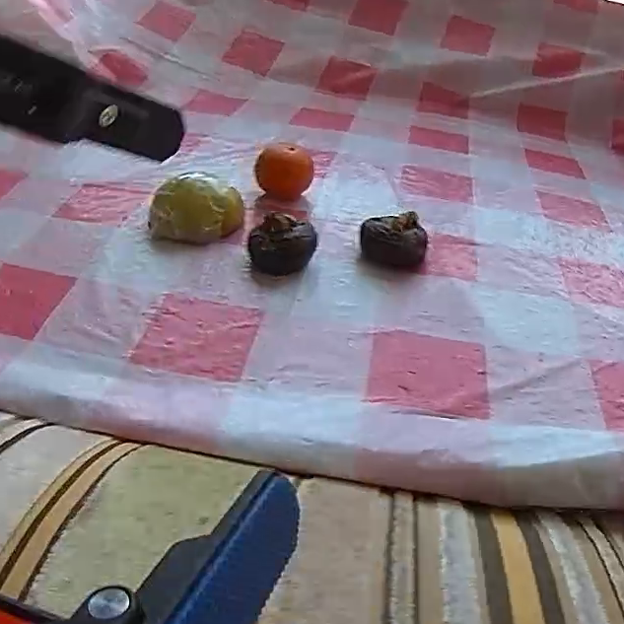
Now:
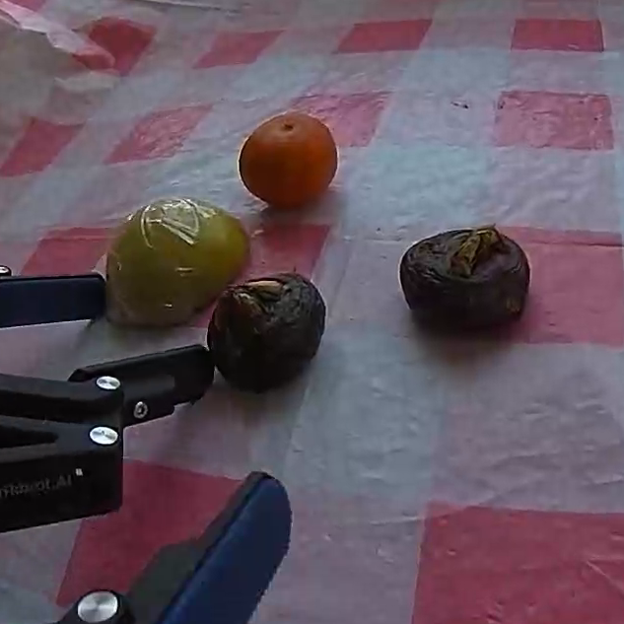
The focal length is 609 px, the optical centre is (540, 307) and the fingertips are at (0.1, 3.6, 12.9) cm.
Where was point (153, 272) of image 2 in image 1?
[199, 206]
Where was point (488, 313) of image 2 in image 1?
[407, 255]
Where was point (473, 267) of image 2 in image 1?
[403, 229]
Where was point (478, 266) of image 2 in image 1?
[406, 229]
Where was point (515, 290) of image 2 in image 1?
[422, 246]
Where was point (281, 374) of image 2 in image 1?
[293, 266]
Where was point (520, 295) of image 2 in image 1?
[423, 250]
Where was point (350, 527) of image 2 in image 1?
[332, 333]
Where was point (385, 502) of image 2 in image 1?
[351, 325]
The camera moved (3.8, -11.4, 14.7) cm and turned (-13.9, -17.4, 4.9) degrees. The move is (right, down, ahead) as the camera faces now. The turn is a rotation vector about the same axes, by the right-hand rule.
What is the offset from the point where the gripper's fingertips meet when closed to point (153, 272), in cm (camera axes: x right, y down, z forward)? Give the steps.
In image 1: (199, 206)
Lens distortion: significant, but it mostly cancels in the depth
With the camera's turn undone = (199, 206) rotated by (13.9, 17.4, -4.9) degrees = (387, 87)
Disparity in x = 387 - 153 = 234 px
Pixels from centre = 387 - 540 = -153 px
Depth = (focal length · move right - pixels from centre · move ahead) / disparity = (609 · 3.8 - (-153) · 14.7) / 234 = (2314.2 - (-2249.1)) / 234 = 4563.3 / 234 = 19.5 cm
Right of the camera ≈ -14.6 cm
Down from the camera ≈ -1.3 cm
Offset = (right, down, depth) - fingertips = (-14.6, -1.3, 19.5) - (0.1, 3.6, 12.9) = (-14.7, -4.9, 6.6) cm
Between the fingers? no
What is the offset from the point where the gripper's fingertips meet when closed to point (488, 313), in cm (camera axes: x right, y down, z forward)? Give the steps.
In image 1: (407, 255)
Lens distortion: small
With the camera's turn undone = (407, 255) rotated by (13.9, 17.4, -4.9) degrees = (582, 106)
Disparity in y = 106 - 313 = -207 px
Pixels from centre = 106 - 307 = -201 px
Depth = (focal length · move down - pixels from centre · move ahead) / disparity = (609 · (-11.4) - (-201) · 14.7) / (-207) = (-6942.6 - (-2954.7)) / (-207) = -3987.9 / (-207) = 19.3 cm
Right of the camera = (x - centre x) · depth / focal length = (488 - 540) · 19.3 / 609 = -1.6 cm
Down from the camera = (y - centre y) · depth / focal length = (313 - 307) · 19.3 / 609 = 0.2 cm
Offset = (right, down, depth) - fingertips = (-1.6, 0.2, 19.3) - (0.1, 3.6, 12.9) = (-1.7, -3.4, 6.4) cm
Between the fingers? no
